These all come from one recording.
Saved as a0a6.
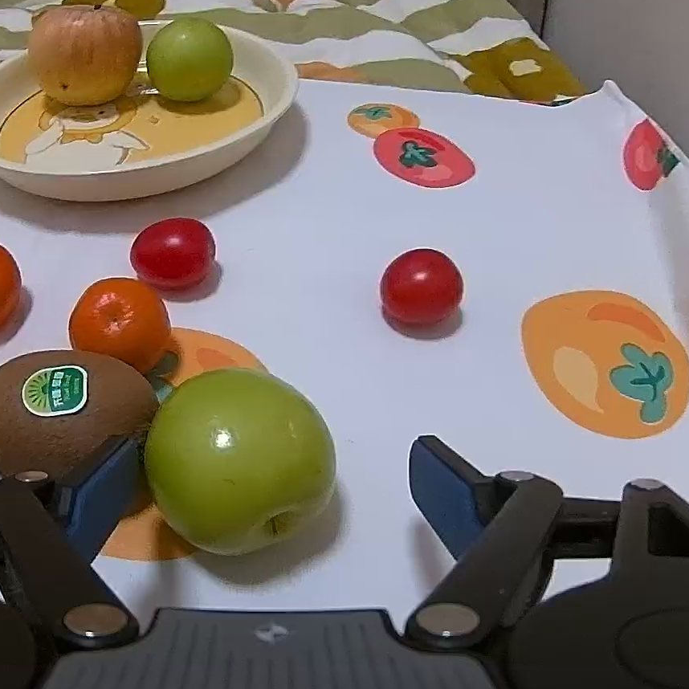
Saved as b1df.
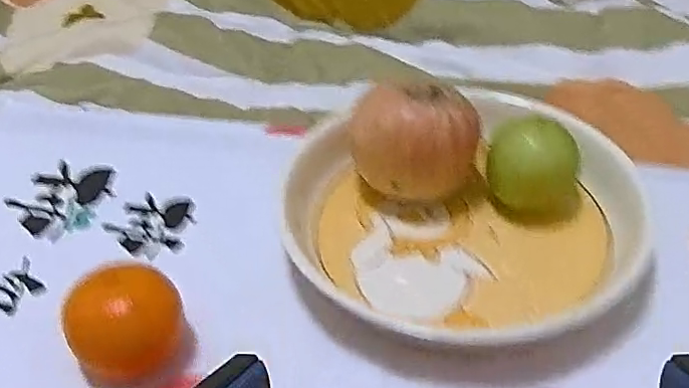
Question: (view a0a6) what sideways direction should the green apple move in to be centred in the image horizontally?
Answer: right

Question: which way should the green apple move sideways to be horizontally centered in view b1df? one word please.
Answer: left

